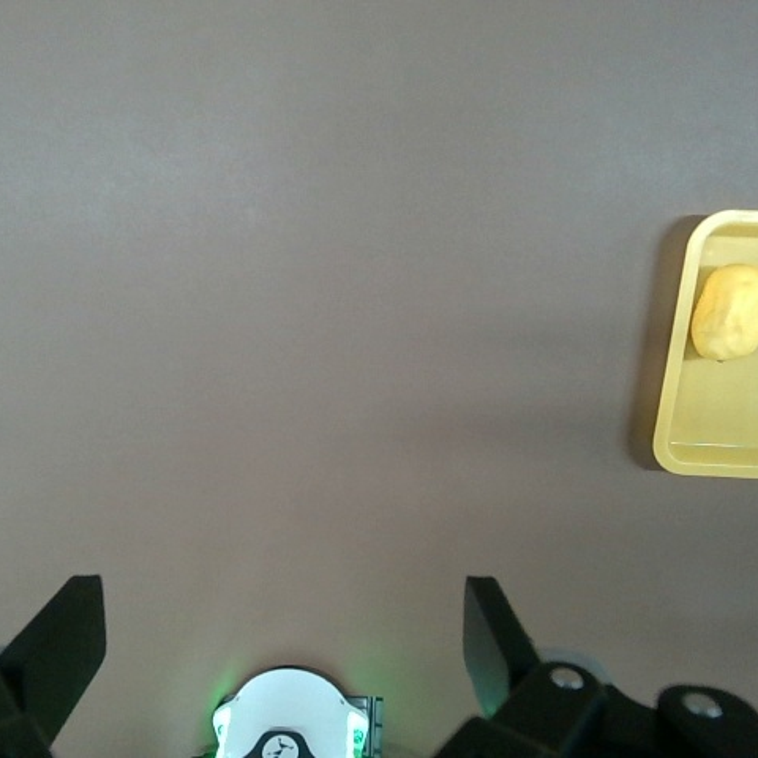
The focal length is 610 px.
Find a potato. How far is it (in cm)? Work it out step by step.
Pixel: (733, 310)
Edges: (722, 361), (745, 266)
Span in pixels = √((745 - 722)² + (361 - 266)²) = 98 px
Real span ≈ 9.2 cm
Distance = focal length × real span / span in pixels = 610 × 9.2 / 98 = 57.3 cm
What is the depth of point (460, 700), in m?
0.73
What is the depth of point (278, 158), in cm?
59.8
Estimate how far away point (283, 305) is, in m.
0.63
